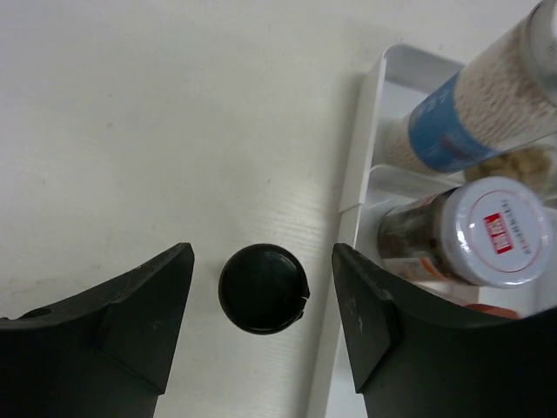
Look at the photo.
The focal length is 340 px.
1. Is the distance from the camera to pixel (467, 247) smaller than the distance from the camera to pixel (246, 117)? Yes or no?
Yes
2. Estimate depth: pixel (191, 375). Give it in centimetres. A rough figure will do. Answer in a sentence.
That's 24 cm.
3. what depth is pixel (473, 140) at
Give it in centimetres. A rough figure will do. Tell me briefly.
Roughly 20 cm.
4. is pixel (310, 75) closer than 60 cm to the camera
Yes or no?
Yes
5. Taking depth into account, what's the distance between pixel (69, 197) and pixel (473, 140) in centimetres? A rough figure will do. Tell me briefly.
27 cm or so.
